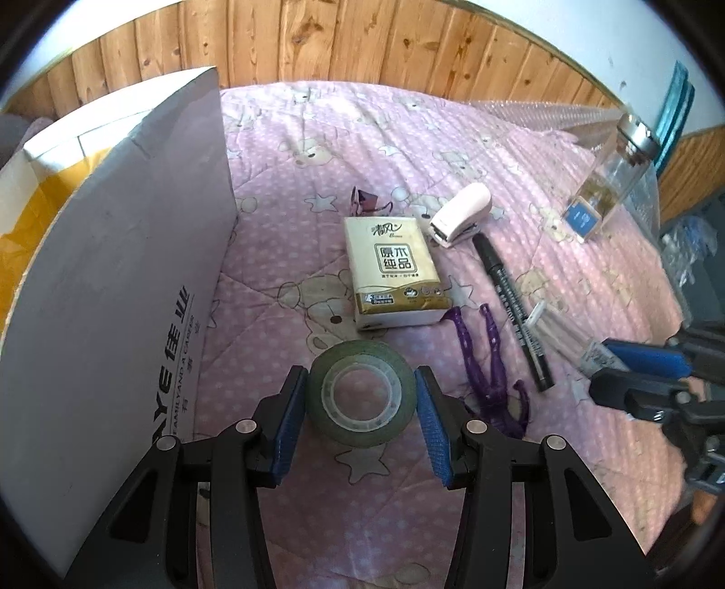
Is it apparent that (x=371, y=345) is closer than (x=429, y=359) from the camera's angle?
Yes

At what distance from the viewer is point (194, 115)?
95 mm

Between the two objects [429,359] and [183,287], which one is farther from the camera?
[429,359]

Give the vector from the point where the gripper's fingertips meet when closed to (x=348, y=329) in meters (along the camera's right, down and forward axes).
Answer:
(-0.006, -0.018, 0.034)

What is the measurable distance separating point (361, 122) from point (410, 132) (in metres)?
0.06

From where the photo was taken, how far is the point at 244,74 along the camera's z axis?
341 millimetres

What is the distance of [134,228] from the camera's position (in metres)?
0.07

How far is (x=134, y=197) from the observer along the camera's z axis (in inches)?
2.63

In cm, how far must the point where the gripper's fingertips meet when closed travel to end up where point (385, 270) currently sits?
6.2

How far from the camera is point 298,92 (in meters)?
0.34

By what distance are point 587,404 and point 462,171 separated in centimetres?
27.1

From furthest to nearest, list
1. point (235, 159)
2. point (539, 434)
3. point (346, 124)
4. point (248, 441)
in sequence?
point (346, 124) > point (235, 159) > point (539, 434) > point (248, 441)

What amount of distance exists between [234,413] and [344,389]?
0.07 meters

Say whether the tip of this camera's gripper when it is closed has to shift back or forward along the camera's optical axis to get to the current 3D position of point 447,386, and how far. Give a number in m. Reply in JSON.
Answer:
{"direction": "forward", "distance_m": 0.024}

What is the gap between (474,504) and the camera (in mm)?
47

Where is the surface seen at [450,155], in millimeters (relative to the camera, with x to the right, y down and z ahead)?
(112, -177, 296)

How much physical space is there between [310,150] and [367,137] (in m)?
0.07

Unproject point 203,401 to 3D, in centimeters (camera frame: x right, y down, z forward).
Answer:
(-8.5, 5.5, 12.9)

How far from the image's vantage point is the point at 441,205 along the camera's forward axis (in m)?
0.24

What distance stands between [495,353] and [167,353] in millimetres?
180

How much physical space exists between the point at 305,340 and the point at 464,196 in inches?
6.18

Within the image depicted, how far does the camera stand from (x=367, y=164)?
0.25m

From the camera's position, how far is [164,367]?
9.3cm

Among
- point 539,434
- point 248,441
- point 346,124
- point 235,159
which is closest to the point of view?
point 248,441

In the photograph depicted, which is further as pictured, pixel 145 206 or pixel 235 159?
pixel 235 159

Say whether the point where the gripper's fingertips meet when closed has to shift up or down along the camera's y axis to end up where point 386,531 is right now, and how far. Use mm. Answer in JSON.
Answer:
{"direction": "down", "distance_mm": 85}

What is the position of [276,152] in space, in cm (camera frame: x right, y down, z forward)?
(-8.4, -15.1, 24.9)
